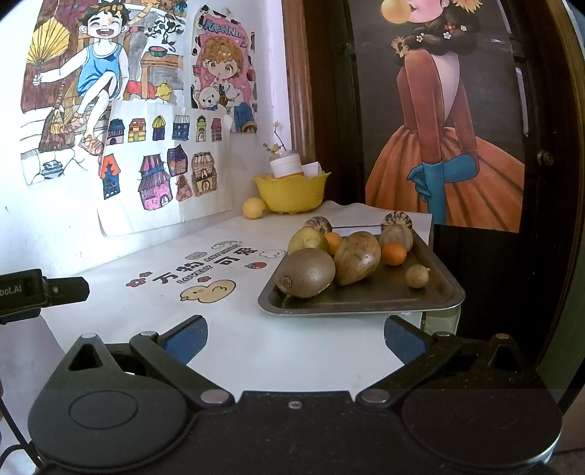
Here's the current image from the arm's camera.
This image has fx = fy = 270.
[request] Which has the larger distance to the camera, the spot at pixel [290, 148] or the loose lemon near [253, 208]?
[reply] spot at pixel [290, 148]
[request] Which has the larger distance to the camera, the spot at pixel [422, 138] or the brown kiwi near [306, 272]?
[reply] spot at pixel [422, 138]
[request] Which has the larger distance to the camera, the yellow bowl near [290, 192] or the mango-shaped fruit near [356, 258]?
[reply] yellow bowl
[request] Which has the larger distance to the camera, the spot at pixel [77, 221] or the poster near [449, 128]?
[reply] poster near [449, 128]
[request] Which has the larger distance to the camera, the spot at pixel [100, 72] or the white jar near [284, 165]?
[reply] white jar near [284, 165]
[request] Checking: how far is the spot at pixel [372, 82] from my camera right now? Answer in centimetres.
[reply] 82.3
